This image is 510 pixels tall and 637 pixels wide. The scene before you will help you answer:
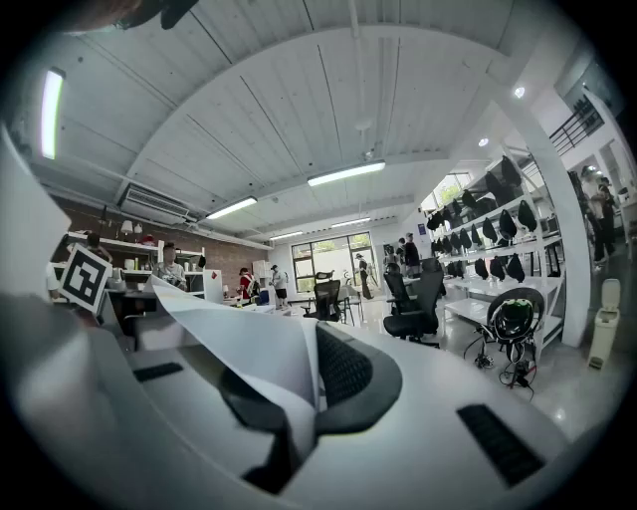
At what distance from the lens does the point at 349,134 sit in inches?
68.38

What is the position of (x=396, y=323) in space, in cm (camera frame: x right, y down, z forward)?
(87.7, 82.7, 146.9)

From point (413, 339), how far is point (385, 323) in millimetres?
410

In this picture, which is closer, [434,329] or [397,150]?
[434,329]

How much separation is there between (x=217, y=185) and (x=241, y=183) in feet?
1.454

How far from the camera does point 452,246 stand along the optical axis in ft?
6.069

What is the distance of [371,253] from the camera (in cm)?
484.0

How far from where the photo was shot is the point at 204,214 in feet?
10.276

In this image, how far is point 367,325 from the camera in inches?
104.54

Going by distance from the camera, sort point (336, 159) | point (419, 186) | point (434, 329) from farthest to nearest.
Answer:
1. point (419, 186)
2. point (336, 159)
3. point (434, 329)

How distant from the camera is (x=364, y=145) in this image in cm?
194.1

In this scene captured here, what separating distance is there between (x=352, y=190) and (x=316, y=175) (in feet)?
4.817

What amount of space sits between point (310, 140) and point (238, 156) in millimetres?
1044

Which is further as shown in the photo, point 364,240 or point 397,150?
point 364,240

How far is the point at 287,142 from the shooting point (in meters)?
1.766

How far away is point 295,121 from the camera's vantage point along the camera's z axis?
1.451 metres

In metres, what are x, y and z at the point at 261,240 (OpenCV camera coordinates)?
(-2.062, -0.315, 5.248)

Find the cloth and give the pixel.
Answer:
[239, 349]
